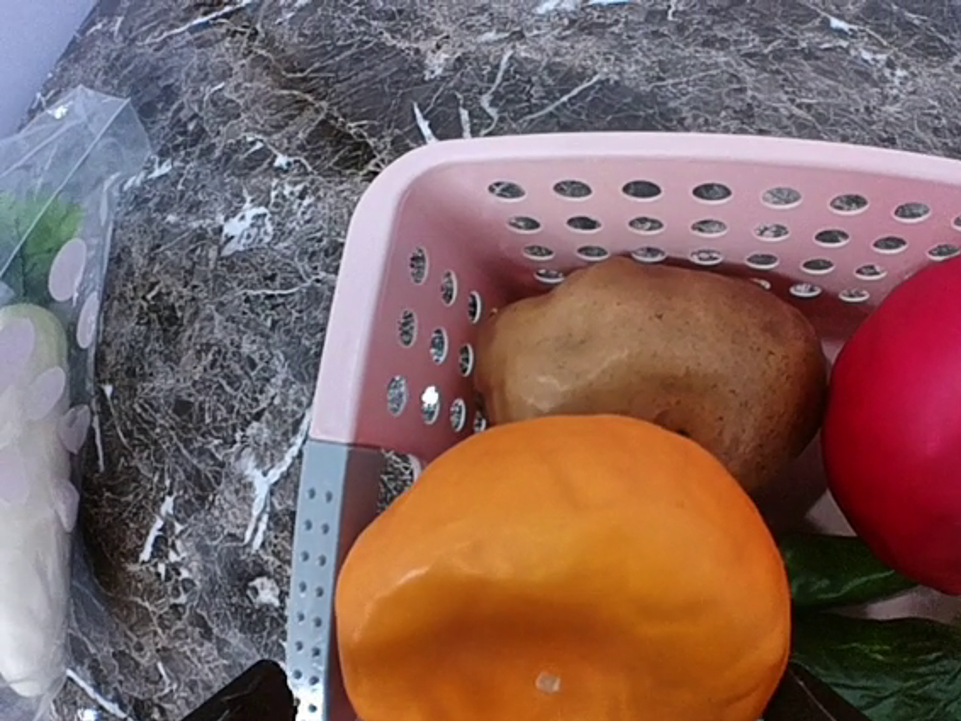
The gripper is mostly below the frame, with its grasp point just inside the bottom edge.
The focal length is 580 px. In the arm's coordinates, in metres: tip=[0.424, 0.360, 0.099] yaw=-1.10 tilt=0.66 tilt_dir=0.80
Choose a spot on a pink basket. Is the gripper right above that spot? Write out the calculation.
Pink basket: pixel (510, 170)
Where the gripper would land: (529, 702)
Error right in the picture ≈ -0.005 m
Error up in the picture ≈ 0.103 m
Picture right, in the arm's axes = (cos(yaw), sin(yaw)) = (cos(-1.10), sin(-1.10)) = (0.454, -0.891)
Picture up, in the arm's axes = (-sin(yaw), cos(yaw)) = (0.891, 0.454)
Move = error right × picture right + error up × picture up = -0.005 × (0.454, -0.891) + 0.103 × (0.891, 0.454) = (0.090, 0.051) m
Goal = tip + move = (0.424, 0.360) + (0.090, 0.051) = (0.514, 0.411) m
Distance to move = √(0.090² + 0.051²) = 0.103 m
Lined up (within 0.02 m)? 0.103 ≥ 0.02, so no
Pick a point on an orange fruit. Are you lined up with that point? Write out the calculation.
Orange fruit: pixel (561, 611)
Where the gripper would land: (529, 702)
Error right in the picture ≈ 0.009 m
Error up in the picture ≈ 0.020 m
Picture right, in the arm's axes = (cos(yaw), sin(yaw)) = (cos(-1.10), sin(-1.10)) = (0.454, -0.891)
Picture up, in the arm's axes = (-sin(yaw), cos(yaw)) = (0.891, 0.454)
Move = error right × picture right + error up × picture up = 0.009 × (0.454, -0.891) + 0.020 × (0.891, 0.454) = (0.022, 0.001) m
Goal = tip + move = (0.424, 0.360) + (0.022, 0.001) = (0.446, 0.361) m
Distance to move = √(0.022² + 0.001²) = 0.022 m
Lined up (within 0.02 m)? 0.022 ≥ 0.02, so no
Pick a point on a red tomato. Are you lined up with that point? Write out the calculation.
Red tomato: pixel (951, 408)
Where the gripper would land: (529, 702)
Error right in the picture ≈ 0.080 m
Error up in the picture ≈ 0.050 m
Picture right, in the arm's axes = (cos(yaw), sin(yaw)) = (cos(-1.10), sin(-1.10)) = (0.454, -0.891)
Picture up, in the arm's axes = (-sin(yaw), cos(yaw)) = (0.891, 0.454)
Move = error right × picture right + error up × picture up = 0.080 × (0.454, -0.891) + 0.050 × (0.891, 0.454) = (0.081, -0.049) m
Goal = tip + move = (0.424, 0.360) + (0.081, -0.049) = (0.505, 0.311) m
Distance to move = √(0.081² + (-0.049)²) = 0.095 m
Lined up (within 0.02 m)? 0.095 ≥ 0.02, so no
